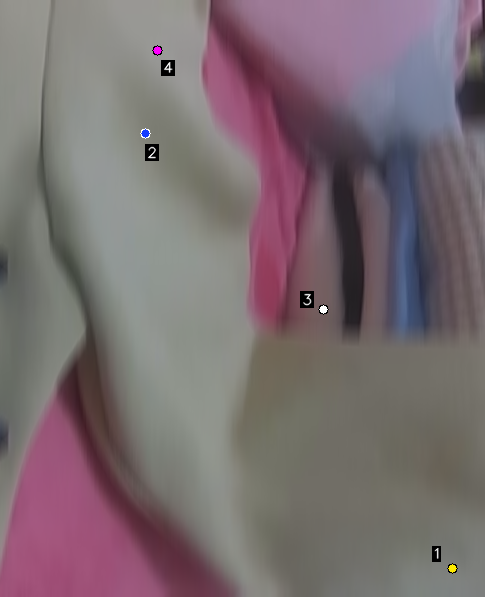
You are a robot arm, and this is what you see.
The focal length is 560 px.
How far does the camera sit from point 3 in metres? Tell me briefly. It's about 0.385 metres away.
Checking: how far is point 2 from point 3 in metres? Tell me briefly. 0.212 metres or so.
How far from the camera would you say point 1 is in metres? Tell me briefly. Point 1 sits about 0.238 metres away.
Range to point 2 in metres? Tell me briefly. The depth is 0.207 metres.
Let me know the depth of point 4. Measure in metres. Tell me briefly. Somewhere near 0.214 metres.
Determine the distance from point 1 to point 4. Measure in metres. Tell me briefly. It's about 0.268 metres.
